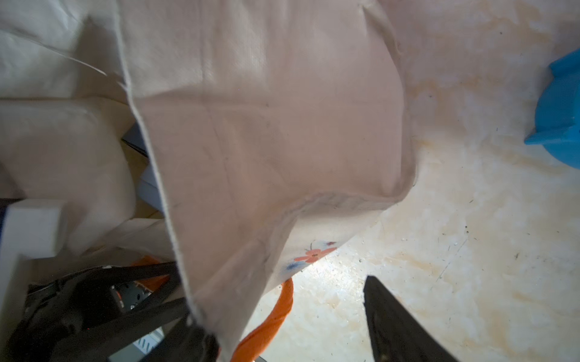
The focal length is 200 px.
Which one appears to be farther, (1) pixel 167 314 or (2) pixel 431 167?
(2) pixel 431 167

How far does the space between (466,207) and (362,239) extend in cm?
11.7

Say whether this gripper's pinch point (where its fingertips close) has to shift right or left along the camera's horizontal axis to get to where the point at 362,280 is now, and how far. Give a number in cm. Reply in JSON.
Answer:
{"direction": "right", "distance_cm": 9.0}

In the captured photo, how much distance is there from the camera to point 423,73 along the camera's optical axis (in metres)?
0.230

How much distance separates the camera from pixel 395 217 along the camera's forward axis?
24.6 centimetres

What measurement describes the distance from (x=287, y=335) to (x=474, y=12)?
43.6 cm

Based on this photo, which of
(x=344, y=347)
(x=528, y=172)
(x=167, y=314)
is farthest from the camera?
(x=344, y=347)

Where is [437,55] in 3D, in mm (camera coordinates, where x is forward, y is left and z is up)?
(226, -162, 128)

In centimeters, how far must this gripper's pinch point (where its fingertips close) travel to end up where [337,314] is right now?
22.4

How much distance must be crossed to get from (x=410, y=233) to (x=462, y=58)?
0.189 meters

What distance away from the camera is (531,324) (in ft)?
0.705

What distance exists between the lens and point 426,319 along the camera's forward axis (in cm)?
24.2

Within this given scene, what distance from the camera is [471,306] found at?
0.751 feet

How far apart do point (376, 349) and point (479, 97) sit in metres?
0.260

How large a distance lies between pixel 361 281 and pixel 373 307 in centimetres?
19.9

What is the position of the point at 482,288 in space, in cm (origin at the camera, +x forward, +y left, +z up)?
(22.5, -21.3, -11.5)

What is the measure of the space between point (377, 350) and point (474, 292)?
231 millimetres

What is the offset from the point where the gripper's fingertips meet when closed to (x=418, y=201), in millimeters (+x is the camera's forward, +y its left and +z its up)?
(143, -149, 25)

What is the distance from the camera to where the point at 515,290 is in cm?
21.7

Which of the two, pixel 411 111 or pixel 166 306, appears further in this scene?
pixel 411 111

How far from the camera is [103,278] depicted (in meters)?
0.173

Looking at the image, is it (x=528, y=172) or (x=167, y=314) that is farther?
(x=528, y=172)

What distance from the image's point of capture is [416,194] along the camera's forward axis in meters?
0.238

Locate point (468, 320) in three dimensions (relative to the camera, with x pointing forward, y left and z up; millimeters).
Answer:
(230, -201, -151)

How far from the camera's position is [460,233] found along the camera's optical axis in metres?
0.228

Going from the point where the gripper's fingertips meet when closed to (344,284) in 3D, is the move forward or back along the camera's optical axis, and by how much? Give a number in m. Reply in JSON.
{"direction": "forward", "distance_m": 0.173}

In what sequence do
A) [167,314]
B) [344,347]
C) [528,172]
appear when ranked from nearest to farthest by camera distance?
[167,314] → [528,172] → [344,347]
